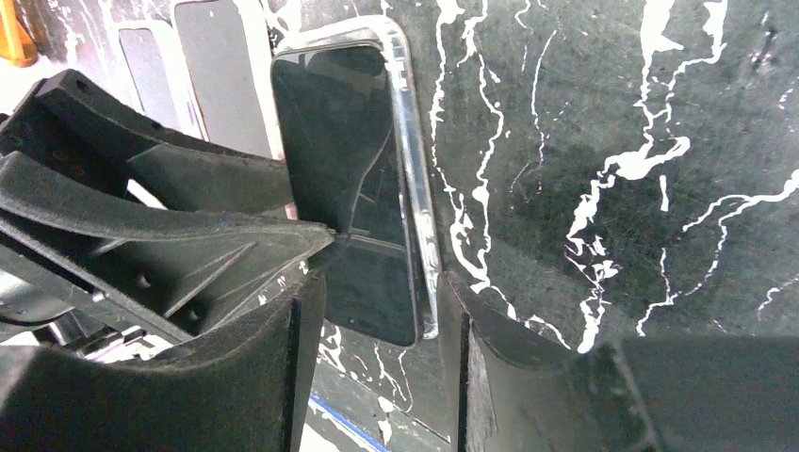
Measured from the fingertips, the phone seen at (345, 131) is 75 millimetres away.
